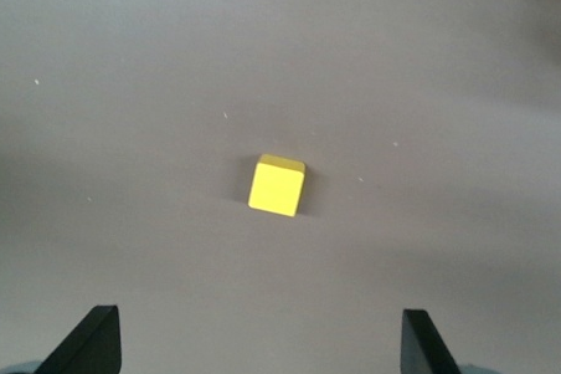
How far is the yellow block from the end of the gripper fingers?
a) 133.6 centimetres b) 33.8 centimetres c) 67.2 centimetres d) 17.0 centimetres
b)
